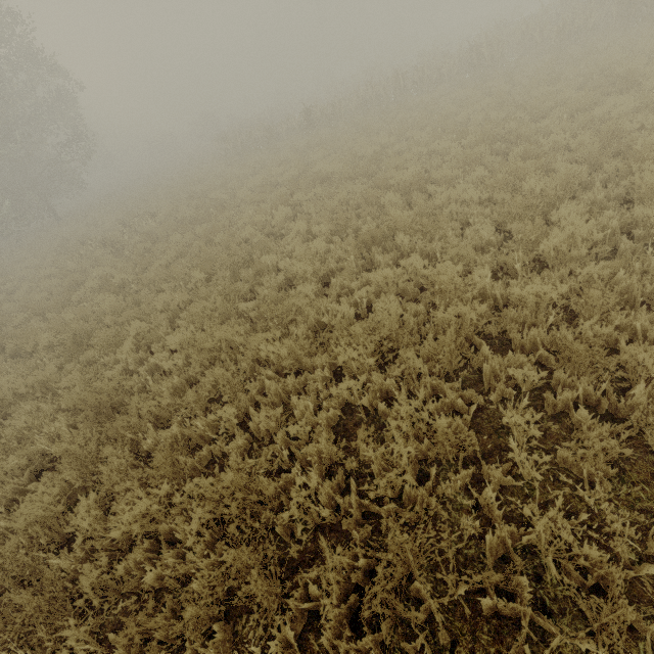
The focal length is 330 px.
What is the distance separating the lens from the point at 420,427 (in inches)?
138

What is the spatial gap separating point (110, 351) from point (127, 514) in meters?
4.75

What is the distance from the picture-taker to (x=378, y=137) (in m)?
13.1

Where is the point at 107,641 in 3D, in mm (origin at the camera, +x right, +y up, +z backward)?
(-2092, -2999, -3121)

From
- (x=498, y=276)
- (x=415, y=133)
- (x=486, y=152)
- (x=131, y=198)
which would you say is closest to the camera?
(x=498, y=276)

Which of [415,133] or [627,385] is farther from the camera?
[415,133]

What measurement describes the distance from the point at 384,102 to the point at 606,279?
68.3 ft

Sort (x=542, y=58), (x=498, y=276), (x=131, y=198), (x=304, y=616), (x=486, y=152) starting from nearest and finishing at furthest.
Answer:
(x=304, y=616) → (x=498, y=276) → (x=486, y=152) → (x=542, y=58) → (x=131, y=198)

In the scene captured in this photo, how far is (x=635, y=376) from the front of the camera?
3287 millimetres

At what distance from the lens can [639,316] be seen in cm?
375

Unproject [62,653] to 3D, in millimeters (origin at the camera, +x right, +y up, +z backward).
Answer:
(-2297, -2839, -2844)

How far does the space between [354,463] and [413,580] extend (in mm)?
1128

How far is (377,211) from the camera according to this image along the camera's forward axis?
28.6 feet

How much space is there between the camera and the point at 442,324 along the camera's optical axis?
178 inches

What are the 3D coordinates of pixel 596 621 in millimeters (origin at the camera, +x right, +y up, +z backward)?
(1796, -1967, -2182)

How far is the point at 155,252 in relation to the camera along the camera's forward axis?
437 inches

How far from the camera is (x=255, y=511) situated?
343cm

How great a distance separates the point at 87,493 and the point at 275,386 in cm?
305

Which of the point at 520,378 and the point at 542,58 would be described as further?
the point at 542,58

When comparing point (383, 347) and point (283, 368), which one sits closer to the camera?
point (383, 347)

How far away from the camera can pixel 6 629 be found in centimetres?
330
